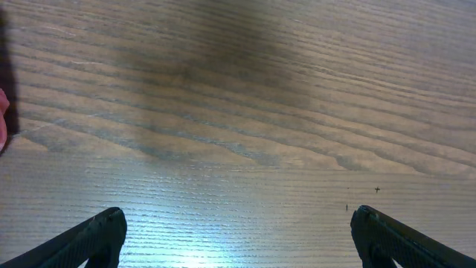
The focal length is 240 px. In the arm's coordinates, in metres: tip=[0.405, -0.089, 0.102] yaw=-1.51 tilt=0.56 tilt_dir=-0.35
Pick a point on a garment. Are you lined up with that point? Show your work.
Garment: at (4, 101)
Spot straight below the gripper: (206, 181)
Offset right in the image ≈ -0.140 m
Offset up in the image ≈ 0.058 m
Image right, in the arm's axes = (cos(yaw), sin(yaw)) = (cos(-1.51), sin(-1.51)) = (0.061, -0.998)
Image up, in the arm's axes = (-sin(yaw), cos(yaw)) = (0.998, 0.061)
Move = offset right × image right + offset up × image up = -0.140 × (0.061, -0.998) + 0.058 × (0.998, 0.061) = (0.049, 0.143) m
Goal = tip + move = (0.405, -0.089) + (0.049, 0.143) = (0.454, 0.054) m
Distance to move = √(0.049² + 0.143²) = 0.151 m
Lined up (within 0.02 m)? 0.151 ≥ 0.02, so no
